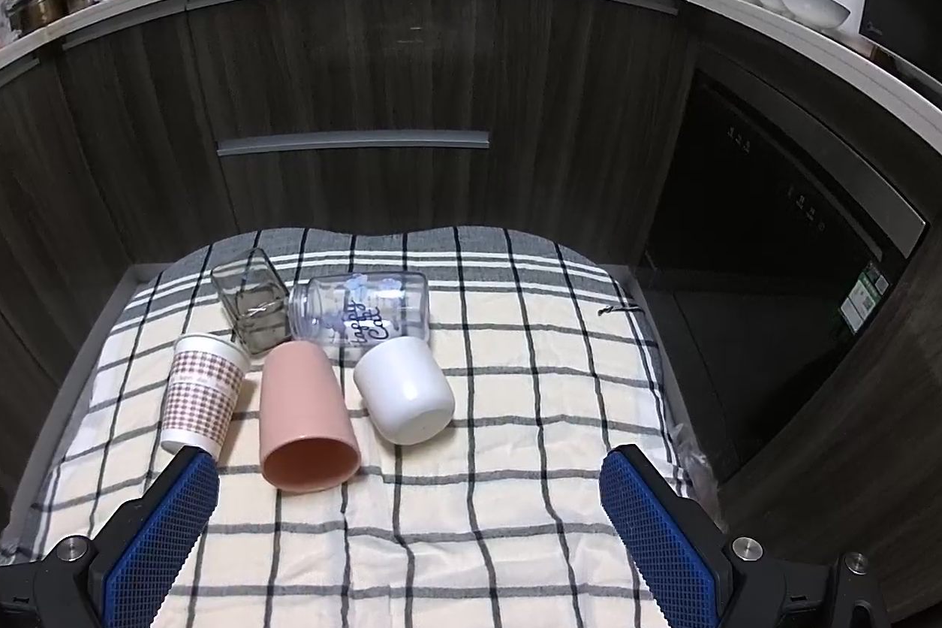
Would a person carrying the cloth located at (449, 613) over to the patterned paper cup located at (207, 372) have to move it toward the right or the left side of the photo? left
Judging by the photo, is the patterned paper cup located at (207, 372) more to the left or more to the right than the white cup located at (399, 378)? left
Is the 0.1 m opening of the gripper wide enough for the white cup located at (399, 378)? yes
